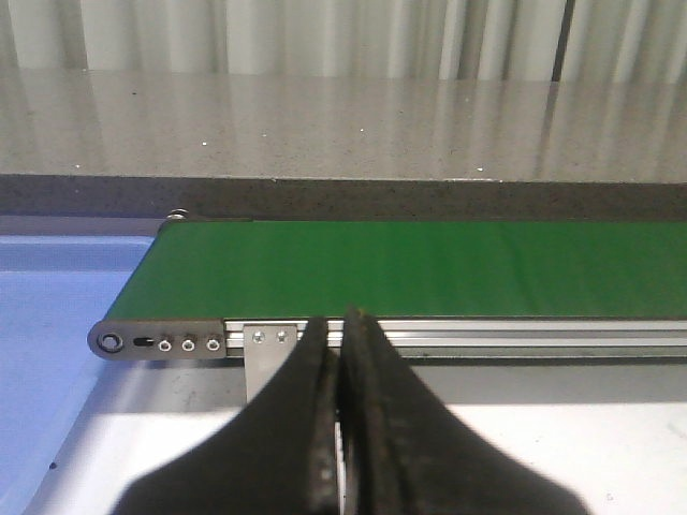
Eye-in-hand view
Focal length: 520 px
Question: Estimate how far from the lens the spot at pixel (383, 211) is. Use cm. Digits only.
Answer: 51.8

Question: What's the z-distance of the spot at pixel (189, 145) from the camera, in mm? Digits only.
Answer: 591

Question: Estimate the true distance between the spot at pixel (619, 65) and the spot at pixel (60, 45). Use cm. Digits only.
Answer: 114.9

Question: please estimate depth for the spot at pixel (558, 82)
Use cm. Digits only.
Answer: 111.5

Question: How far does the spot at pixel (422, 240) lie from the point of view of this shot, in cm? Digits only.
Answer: 43.8

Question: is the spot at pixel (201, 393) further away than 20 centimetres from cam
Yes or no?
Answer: yes

